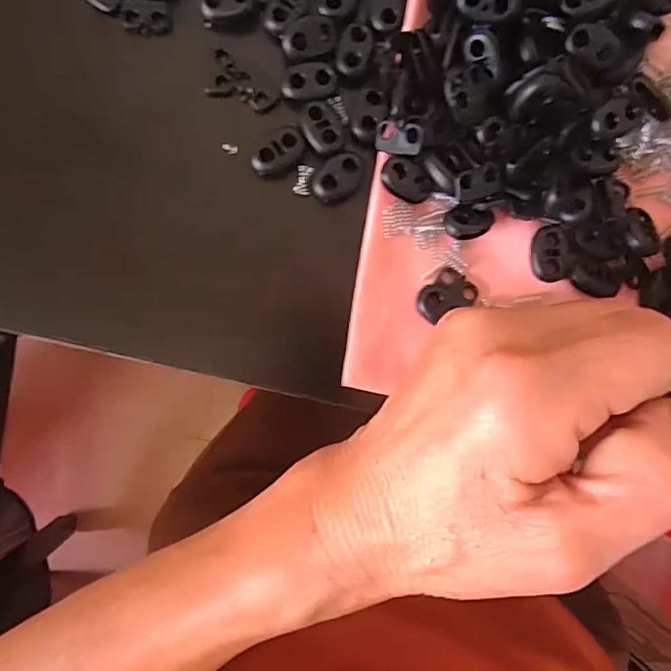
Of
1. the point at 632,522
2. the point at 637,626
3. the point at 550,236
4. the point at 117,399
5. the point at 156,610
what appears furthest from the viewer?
the point at 117,399

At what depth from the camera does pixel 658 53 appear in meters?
0.20

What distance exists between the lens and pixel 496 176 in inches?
7.52

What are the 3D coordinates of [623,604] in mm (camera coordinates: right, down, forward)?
(431, 402, 755)

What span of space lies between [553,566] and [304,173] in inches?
6.14

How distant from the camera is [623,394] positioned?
120mm

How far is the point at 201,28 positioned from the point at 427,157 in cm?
10.3

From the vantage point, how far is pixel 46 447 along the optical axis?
0.93 metres

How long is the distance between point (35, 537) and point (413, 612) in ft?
2.65

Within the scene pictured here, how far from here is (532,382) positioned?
0.12 m

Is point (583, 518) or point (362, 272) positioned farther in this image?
point (362, 272)

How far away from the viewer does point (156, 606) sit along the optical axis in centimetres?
17.5

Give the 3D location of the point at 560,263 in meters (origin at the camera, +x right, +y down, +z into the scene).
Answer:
(0.088, -0.028, 0.197)

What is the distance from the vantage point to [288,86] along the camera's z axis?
0.646 ft

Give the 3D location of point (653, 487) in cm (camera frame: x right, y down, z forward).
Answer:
(7.3, 3.5, 11.6)

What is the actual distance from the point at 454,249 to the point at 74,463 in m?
0.97

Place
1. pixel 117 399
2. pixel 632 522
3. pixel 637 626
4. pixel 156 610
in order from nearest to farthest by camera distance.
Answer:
1. pixel 632 522
2. pixel 156 610
3. pixel 637 626
4. pixel 117 399

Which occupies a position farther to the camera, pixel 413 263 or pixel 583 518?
pixel 413 263

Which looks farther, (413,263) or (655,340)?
(413,263)

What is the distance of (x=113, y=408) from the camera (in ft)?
3.30

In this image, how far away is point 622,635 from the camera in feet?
1.19

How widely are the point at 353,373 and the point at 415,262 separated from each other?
0.05m

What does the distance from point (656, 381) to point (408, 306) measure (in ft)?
0.31
